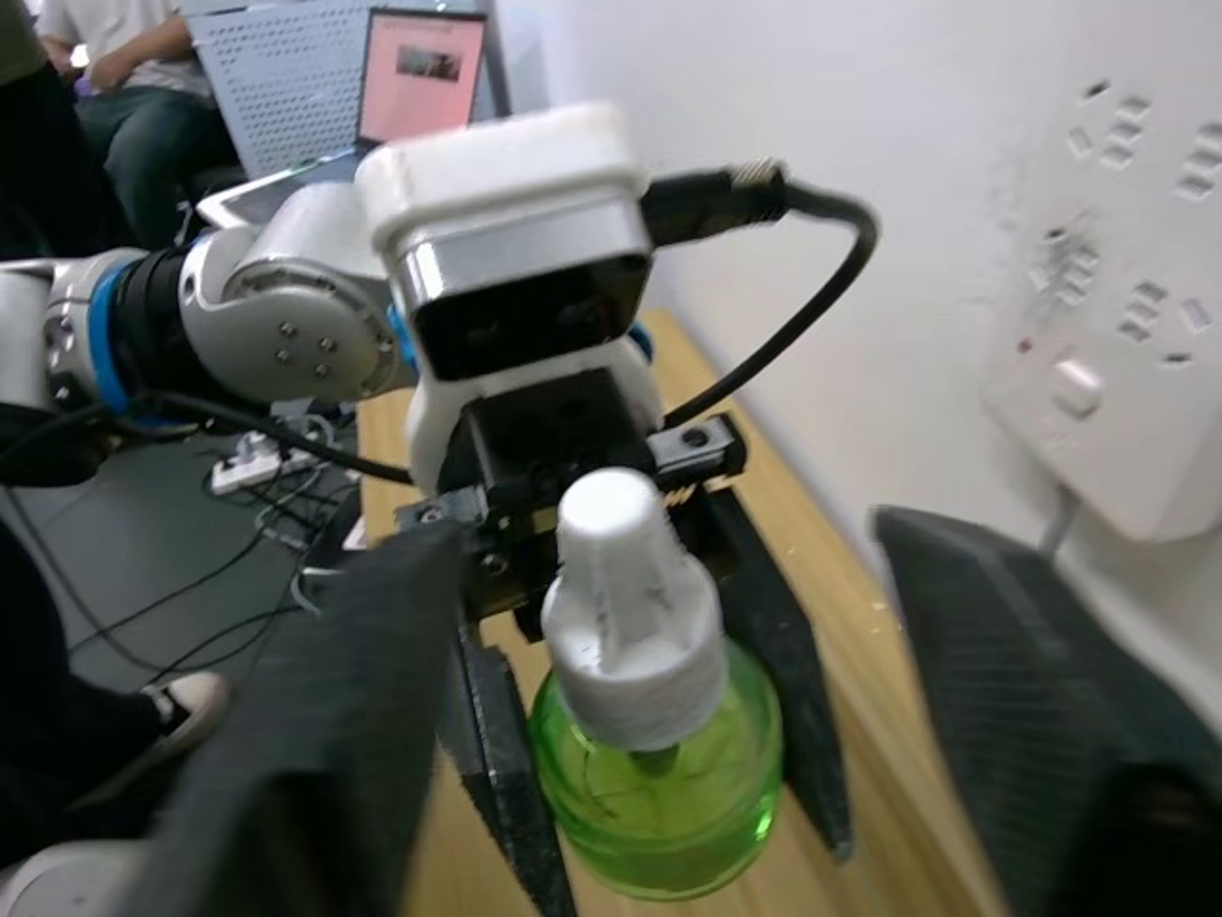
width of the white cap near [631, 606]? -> Roughly 2.5 centimetres
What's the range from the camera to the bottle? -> Roughly 10.8 centimetres
